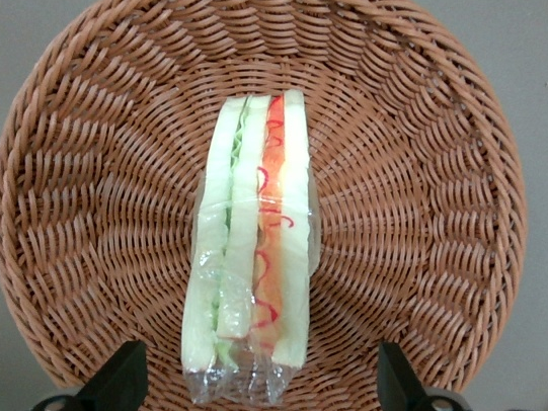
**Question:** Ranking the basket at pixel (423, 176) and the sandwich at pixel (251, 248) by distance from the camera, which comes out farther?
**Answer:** basket

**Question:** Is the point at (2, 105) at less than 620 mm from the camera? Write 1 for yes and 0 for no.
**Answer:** 1

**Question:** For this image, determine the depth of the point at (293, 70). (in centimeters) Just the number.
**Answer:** 24.3

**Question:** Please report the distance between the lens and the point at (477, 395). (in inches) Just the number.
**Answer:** 10.8

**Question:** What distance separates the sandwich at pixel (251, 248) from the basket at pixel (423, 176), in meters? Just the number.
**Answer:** 0.136

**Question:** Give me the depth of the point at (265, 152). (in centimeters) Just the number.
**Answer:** 19.7

